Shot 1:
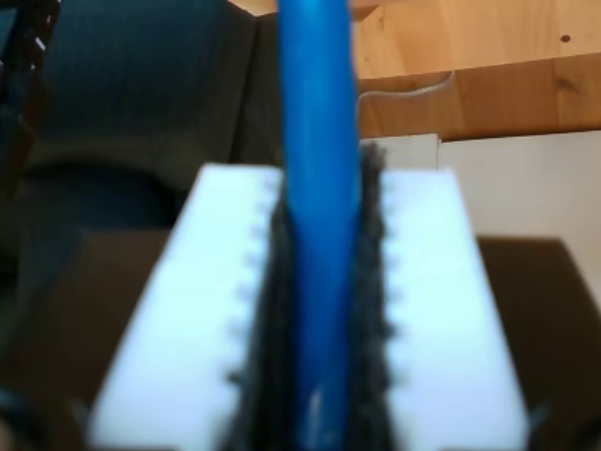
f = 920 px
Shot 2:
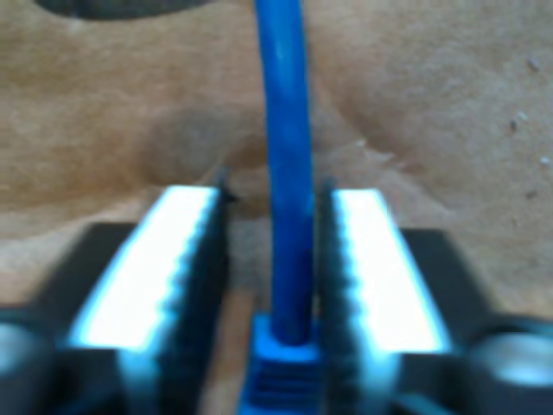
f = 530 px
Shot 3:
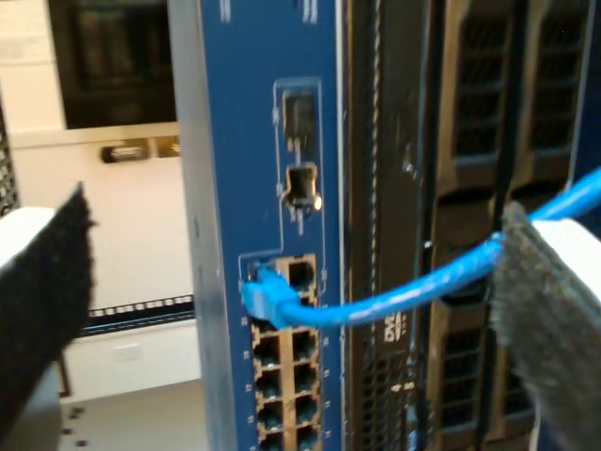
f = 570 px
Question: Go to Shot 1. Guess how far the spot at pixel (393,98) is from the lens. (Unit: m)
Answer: 2.36m

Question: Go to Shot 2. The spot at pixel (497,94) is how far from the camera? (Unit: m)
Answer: 0.09m

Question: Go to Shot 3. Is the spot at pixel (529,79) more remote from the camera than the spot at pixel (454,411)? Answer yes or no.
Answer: No

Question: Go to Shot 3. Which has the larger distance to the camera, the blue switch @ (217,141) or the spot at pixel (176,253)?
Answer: The spot at pixel (176,253)

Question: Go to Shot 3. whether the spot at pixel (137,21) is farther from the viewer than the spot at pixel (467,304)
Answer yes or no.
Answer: Yes

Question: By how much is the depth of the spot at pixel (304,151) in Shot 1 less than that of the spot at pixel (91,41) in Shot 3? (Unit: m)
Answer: 2.40m

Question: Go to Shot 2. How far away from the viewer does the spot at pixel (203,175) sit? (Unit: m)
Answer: 0.10m

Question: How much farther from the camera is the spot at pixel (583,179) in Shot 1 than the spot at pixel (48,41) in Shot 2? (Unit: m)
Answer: 2.12m

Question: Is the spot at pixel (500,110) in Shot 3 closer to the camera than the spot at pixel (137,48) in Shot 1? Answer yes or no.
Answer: Yes

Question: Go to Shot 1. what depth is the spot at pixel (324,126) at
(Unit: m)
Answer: 0.10m

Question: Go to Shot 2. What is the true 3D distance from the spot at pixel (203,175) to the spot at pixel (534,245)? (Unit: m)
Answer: 0.06m

